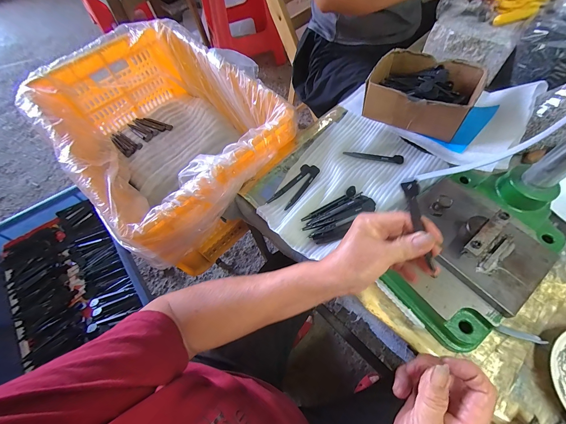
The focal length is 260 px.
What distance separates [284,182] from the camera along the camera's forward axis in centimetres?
42.0

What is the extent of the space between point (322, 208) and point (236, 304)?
7.52 inches

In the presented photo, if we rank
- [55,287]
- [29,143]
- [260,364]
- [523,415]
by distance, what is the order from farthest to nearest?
[29,143], [55,287], [260,364], [523,415]

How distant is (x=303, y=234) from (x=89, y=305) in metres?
0.479

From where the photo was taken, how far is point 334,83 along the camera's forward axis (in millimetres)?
691

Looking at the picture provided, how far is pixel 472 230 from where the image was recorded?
294 mm

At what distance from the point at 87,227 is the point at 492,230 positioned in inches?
30.22

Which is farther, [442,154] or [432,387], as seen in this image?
[442,154]

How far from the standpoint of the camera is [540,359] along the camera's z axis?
11.26 inches

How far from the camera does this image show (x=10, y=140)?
106.9 cm

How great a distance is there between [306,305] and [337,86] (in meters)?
0.609

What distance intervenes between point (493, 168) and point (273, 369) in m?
0.471

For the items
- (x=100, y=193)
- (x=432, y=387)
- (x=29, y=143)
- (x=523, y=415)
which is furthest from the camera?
(x=29, y=143)

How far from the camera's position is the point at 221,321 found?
0.930 ft

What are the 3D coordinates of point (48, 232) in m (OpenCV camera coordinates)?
(-0.566, 0.050, 0.623)

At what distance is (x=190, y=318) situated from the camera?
0.278 metres

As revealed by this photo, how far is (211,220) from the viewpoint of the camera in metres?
0.421

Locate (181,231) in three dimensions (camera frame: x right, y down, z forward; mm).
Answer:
(-161, 31, 411)

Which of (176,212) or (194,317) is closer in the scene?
(194,317)

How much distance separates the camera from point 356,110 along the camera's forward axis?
472mm

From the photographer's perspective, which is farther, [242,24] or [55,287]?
[242,24]

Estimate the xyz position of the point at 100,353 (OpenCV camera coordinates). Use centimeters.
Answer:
(-15.1, 11.7, 21.3)

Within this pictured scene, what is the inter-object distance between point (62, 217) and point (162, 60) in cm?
45.3
